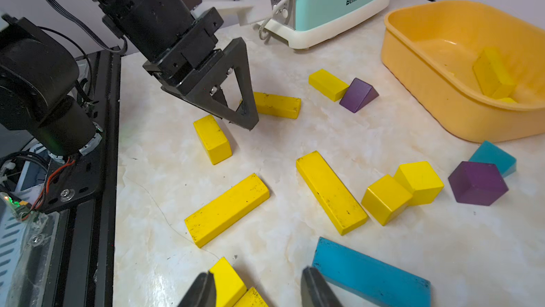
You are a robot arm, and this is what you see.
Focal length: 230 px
When passing the small block at x=214, y=218 over to the yellow cube at x=416, y=176, does the object travel leftward in the photo?
No

Which side of the yellow cube at x=416, y=176 do I nudge, right or left, so it ends up farther from the middle of the image?
Left

Suppose the small block at x=214, y=218 and the yellow bar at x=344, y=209 switched positions. On which side of the small block at x=214, y=218 would the yellow bar then be, right or left?
Left

